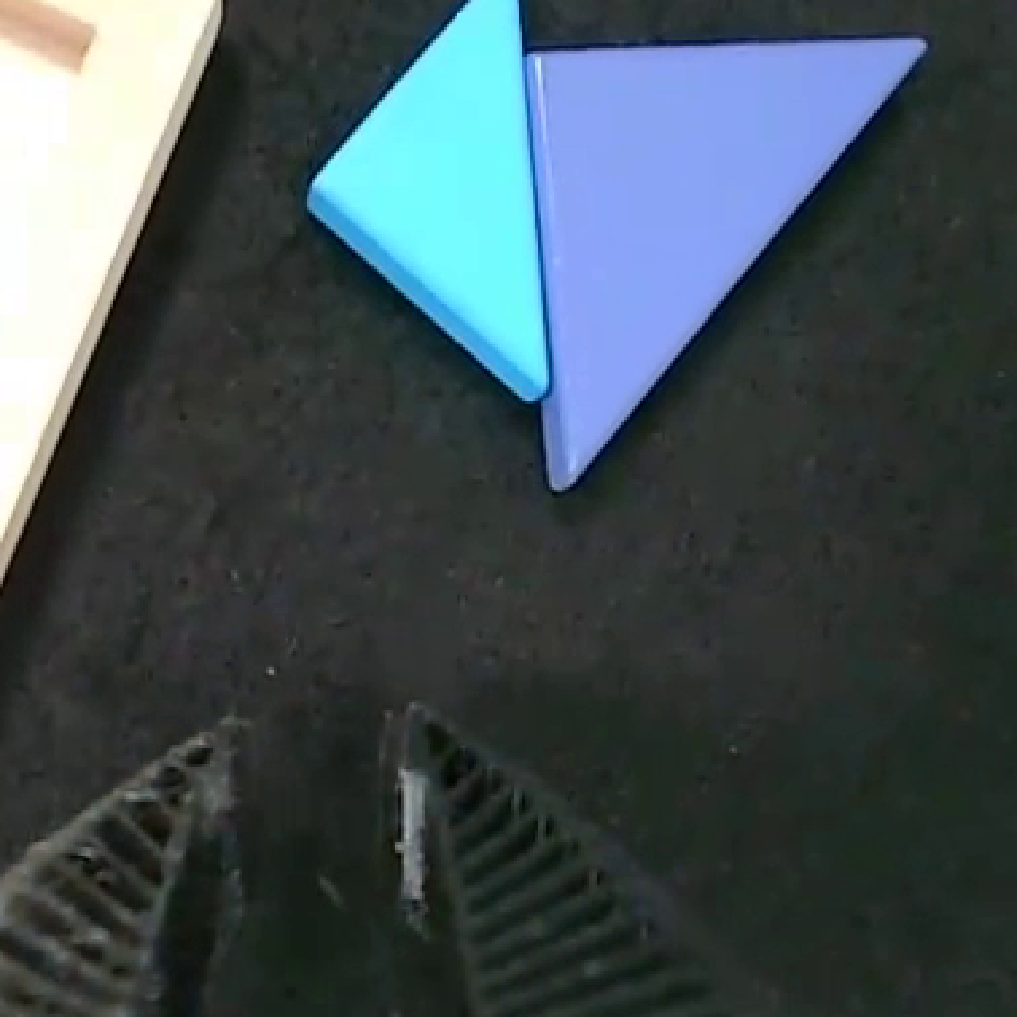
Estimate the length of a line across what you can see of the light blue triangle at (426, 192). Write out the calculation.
Real span ≈ 2.6 cm
Opposite edges: (307, 202), (532, 184)
Apparent span = √((532 - 307)² + (202 - 184)²) = 226 px
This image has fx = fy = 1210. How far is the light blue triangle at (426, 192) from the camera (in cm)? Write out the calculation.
Distance = focal length · real span / apparent span = 1210 · 2.6 / 226 = 13.9 cm
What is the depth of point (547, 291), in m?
0.14
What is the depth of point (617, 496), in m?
0.15
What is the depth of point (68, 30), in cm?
14.0
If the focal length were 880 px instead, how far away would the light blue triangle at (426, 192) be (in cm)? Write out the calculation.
Distance = focal length · real span / apparent span = 880 · 2.6 / 226 = 10.1 cm
